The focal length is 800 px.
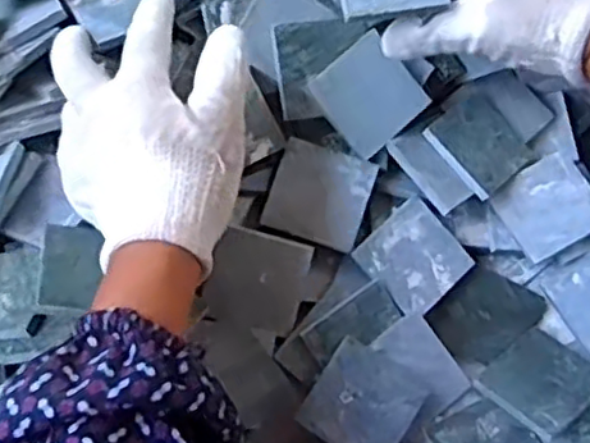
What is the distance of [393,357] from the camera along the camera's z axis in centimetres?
40.0

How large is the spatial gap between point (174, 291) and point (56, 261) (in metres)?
0.08

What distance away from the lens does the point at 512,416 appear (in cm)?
38.5

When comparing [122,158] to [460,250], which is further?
[460,250]

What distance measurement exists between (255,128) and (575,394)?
8.18 inches

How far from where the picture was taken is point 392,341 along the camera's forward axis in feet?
1.32

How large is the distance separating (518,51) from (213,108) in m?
0.14

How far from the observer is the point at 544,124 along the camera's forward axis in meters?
0.46

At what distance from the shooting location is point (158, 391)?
28.9 cm

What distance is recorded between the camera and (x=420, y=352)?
40.2 cm

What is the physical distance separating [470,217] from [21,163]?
24.1 centimetres

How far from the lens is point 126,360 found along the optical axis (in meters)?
0.30

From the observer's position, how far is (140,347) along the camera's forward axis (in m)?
0.30

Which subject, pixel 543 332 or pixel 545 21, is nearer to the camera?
pixel 545 21

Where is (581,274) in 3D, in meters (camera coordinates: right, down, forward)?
(0.155, 0.029, 0.423)

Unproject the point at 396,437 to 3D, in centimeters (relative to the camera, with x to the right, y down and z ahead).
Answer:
(5.0, 10.5, 38.3)

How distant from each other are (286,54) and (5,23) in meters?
0.16

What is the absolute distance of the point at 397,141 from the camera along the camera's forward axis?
0.42 meters

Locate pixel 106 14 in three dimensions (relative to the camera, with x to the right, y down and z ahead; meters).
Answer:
(-0.100, -0.110, 0.444)

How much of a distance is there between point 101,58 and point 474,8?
19.8 cm

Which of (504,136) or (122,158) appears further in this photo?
(504,136)
